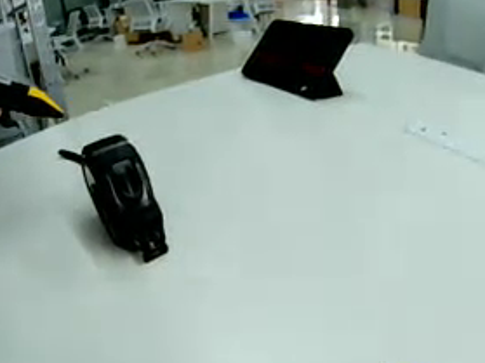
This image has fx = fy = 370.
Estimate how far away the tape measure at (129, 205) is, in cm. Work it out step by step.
Real span ≈ 11.3 cm
Endpoints: (93, 143), (159, 255)
Apparent span = √((159 - 93)² + (255 - 143)²) = 130 px
Depth = focal length · real span / apparent span = 370 · 11.3 / 130 = 32.2 cm
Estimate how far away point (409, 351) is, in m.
0.19
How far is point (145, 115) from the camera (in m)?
0.58
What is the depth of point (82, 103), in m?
3.20
